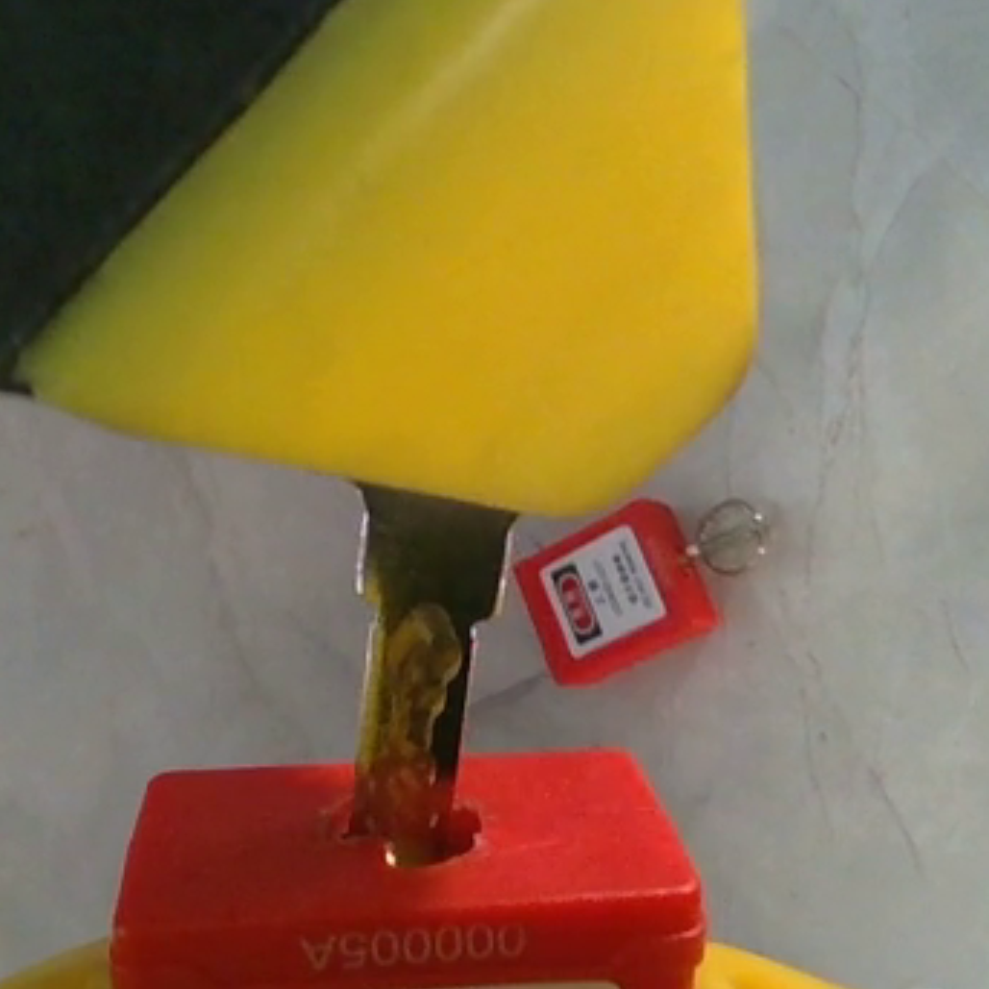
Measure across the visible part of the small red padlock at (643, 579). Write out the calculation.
True size ≈ 6.9 cm
Edge pixels: (537, 628), (765, 523)
Size in the image = √((765 - 537)² + (628 - 523)²) = 251 px
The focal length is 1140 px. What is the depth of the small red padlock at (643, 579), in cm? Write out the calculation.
Distance = focal length · true size / size in the image = 1140 · 6.9 / 251 = 31.3 cm
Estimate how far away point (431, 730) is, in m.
0.07
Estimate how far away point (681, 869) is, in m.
0.07
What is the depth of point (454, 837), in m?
0.08
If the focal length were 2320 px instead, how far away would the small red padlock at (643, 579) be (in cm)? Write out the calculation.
Distance = focal length · true size / size in the image = 2320 · 6.9 / 251 = 63.8 cm
